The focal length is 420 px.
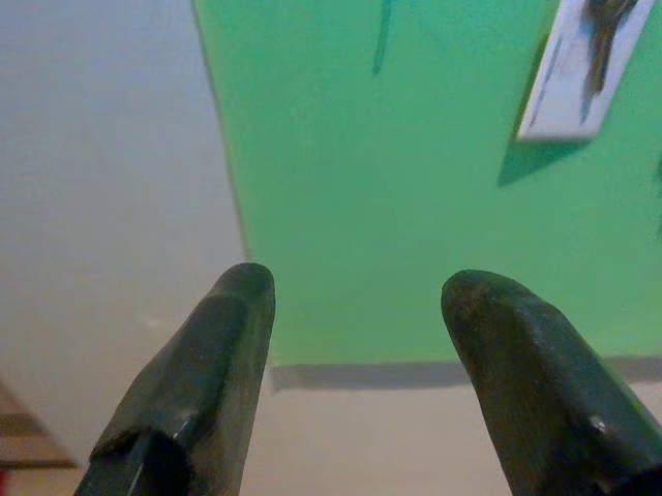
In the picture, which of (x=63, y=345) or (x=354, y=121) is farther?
(x=63, y=345)

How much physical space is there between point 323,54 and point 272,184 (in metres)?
0.085

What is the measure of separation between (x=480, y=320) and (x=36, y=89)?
10.49 inches

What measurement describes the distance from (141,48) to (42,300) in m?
0.244

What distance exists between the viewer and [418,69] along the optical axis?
21.9 cm

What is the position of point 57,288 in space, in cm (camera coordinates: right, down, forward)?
(-22.5, 3.1, 33.9)

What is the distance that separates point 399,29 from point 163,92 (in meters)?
0.131

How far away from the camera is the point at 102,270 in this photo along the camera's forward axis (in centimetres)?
32.4

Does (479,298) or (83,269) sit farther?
(83,269)

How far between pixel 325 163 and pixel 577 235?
0.178m

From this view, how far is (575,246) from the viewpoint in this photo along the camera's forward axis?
0.292 m

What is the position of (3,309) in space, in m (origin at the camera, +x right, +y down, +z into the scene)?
(-0.284, 0.050, 0.359)

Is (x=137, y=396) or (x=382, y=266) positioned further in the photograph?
(x=382, y=266)

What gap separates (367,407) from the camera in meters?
0.464

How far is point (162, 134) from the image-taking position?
0.248 meters

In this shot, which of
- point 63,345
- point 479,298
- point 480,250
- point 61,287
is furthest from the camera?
point 63,345

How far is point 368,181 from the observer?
0.261 m

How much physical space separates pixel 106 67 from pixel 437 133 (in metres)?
0.184

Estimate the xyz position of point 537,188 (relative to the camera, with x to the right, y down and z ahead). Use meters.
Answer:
(0.125, -0.039, 0.262)

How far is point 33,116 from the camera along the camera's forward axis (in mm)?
243

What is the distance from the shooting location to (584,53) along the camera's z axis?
8.11 inches

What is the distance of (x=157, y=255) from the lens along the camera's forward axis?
0.312 m

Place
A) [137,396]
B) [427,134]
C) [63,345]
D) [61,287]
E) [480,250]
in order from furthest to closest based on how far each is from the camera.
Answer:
[63,345], [61,287], [480,250], [427,134], [137,396]
